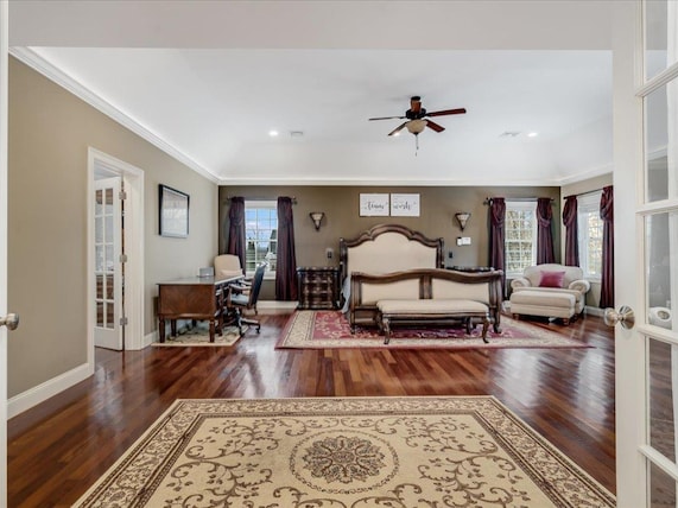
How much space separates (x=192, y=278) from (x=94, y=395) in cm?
238

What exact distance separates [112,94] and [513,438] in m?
4.25

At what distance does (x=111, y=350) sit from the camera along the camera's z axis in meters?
3.81

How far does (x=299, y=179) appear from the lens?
267 inches

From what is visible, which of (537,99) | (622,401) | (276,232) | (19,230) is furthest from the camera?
(276,232)

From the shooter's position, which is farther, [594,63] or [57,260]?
[594,63]

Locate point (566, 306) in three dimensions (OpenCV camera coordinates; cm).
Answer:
(336, 78, 521)

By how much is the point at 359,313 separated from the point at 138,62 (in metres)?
3.63

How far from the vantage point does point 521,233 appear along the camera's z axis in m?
7.23

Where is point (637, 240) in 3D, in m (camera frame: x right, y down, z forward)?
(0.79, -0.04, 0.95)

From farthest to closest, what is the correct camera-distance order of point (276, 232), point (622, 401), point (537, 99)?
point (276, 232)
point (537, 99)
point (622, 401)

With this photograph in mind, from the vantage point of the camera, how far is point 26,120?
2393 mm

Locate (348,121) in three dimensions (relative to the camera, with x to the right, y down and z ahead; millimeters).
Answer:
(134, -1947, 5106)

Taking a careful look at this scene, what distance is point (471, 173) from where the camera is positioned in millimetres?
6844

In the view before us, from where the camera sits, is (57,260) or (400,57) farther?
(400,57)

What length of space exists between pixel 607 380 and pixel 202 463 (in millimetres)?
3241

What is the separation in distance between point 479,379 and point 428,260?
3.83 meters

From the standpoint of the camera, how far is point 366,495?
1.55 metres

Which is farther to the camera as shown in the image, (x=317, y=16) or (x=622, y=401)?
(x=317, y=16)

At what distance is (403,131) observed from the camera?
18.0 feet

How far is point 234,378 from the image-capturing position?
2.99 meters

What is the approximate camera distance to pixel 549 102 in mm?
4546

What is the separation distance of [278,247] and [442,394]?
15.1ft
